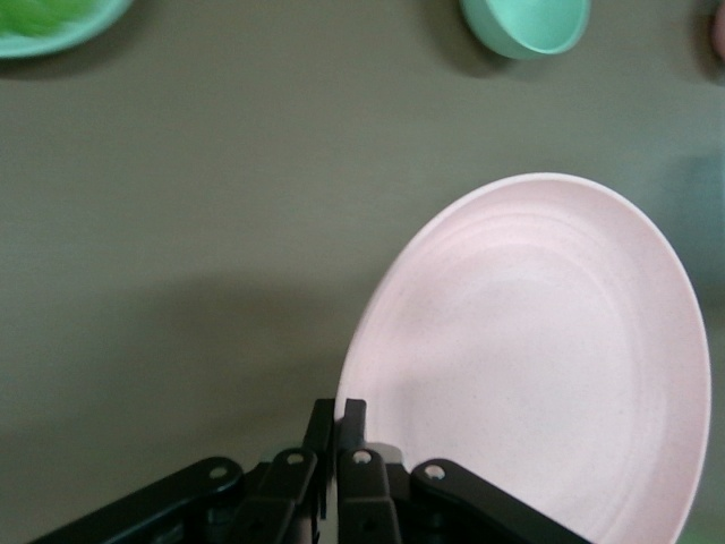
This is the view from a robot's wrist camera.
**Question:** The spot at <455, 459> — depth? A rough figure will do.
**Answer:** Approx. 17cm.

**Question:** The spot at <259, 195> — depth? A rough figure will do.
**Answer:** Approx. 33cm.

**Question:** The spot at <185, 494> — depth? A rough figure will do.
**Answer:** Approx. 10cm.

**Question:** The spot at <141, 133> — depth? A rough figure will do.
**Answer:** Approx. 30cm.

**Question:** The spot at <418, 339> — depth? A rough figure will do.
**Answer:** Approx. 17cm.

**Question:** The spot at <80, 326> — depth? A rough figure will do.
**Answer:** Approx. 28cm.

